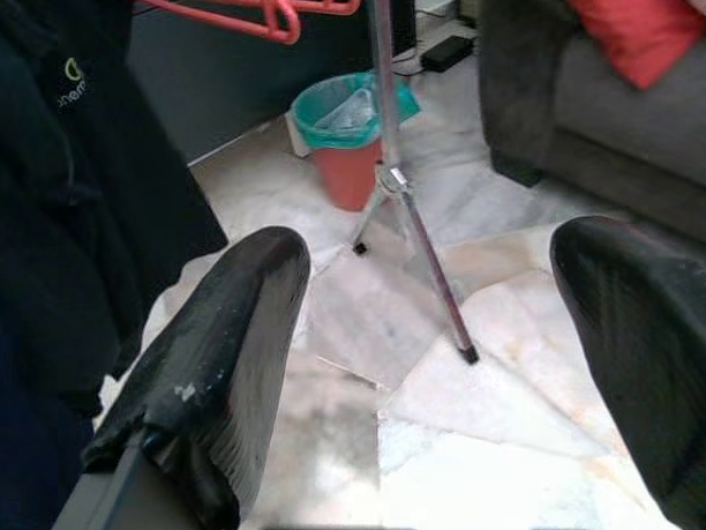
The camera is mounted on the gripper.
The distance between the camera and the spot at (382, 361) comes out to 88 centimeters.
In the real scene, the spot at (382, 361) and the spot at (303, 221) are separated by 43 centimeters, point to point.
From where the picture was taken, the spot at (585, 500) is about 69 centimeters away.
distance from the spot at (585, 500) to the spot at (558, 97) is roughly 71 centimeters
